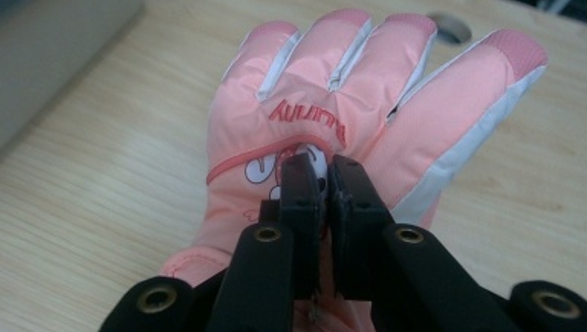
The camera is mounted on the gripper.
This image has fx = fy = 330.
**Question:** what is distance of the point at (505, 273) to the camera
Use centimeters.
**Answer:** Depth: 21.8 cm.

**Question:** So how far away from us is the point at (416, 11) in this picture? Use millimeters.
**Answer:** Its depth is about 353 mm.

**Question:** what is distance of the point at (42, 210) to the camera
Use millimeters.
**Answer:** 204 mm, roughly.

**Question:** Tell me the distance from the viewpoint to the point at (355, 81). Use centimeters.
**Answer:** Around 14.5 cm.

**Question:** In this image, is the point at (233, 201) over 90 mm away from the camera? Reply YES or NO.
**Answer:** YES

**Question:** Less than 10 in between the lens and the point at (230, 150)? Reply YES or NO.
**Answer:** YES

